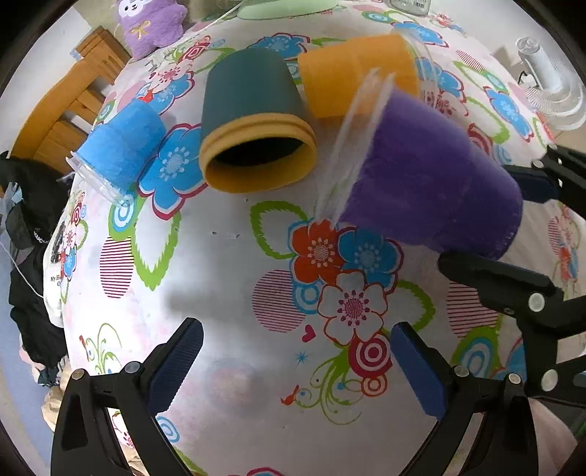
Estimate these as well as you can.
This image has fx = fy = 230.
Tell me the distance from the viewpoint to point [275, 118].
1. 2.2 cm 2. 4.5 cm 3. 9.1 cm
3. 9.1 cm
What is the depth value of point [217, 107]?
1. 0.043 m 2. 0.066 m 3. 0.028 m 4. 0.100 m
4. 0.100 m
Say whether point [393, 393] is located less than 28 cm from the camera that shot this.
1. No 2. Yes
2. Yes
